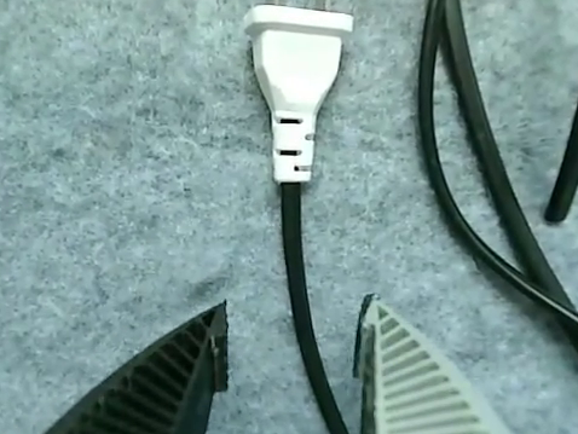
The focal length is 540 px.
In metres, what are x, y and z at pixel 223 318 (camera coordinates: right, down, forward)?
(-0.015, 0.023, 0.124)

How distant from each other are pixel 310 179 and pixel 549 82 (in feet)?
0.201

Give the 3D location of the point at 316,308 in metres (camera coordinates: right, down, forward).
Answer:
(0.007, 0.023, 0.135)

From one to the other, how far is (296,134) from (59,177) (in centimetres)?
6.0

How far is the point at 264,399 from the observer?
13.4 centimetres

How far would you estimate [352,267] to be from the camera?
13.5cm

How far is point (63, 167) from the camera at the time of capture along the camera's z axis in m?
0.135

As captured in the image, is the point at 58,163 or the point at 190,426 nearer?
the point at 190,426

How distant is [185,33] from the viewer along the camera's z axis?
13.6 cm

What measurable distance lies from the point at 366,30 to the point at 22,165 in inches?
3.59

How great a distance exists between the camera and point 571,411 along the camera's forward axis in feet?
0.444

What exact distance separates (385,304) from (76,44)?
10.0 cm

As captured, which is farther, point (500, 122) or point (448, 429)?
point (500, 122)

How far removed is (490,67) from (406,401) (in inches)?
3.33

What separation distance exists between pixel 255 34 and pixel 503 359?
97 millimetres

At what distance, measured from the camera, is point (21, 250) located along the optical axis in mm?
134

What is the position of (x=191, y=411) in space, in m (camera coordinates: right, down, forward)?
(-0.018, 0.036, 0.100)

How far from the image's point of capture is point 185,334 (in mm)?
115

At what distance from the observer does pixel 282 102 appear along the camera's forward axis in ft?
0.411

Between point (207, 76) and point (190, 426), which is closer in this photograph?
point (190, 426)

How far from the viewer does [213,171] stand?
0.444 ft
